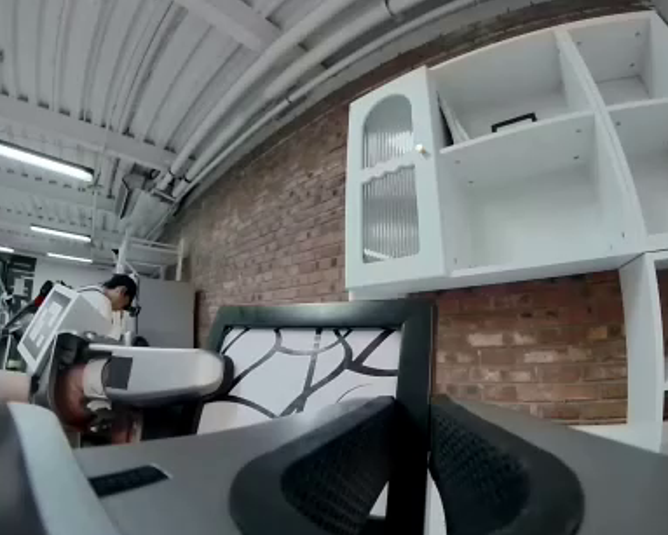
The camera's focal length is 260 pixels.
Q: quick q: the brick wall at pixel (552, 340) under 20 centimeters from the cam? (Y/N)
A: N.
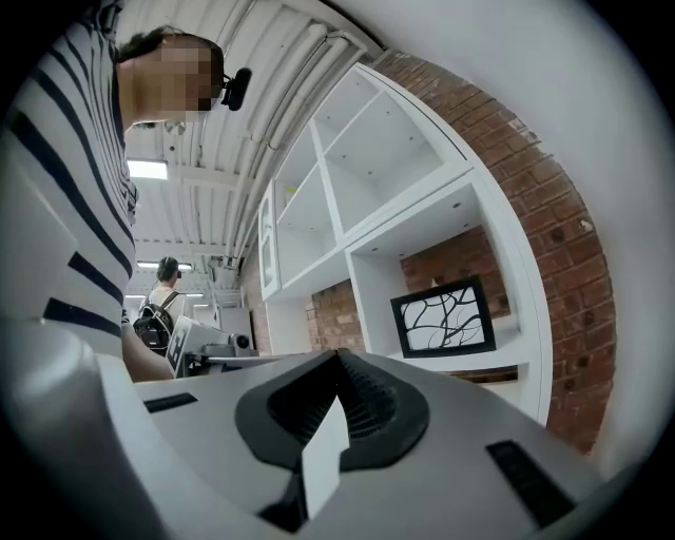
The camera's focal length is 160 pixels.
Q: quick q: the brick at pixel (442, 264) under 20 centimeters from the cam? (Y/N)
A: N.
